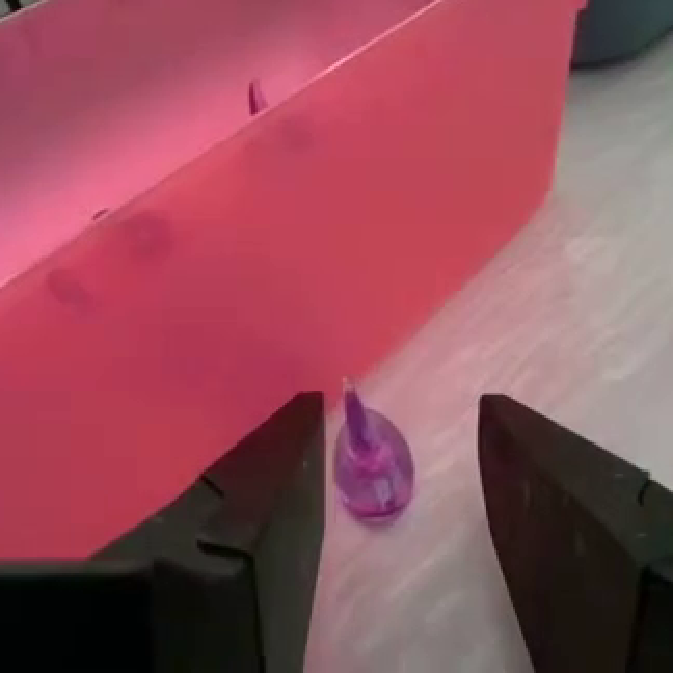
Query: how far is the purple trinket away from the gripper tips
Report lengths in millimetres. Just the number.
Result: 16
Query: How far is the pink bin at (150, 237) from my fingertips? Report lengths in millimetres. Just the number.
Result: 51
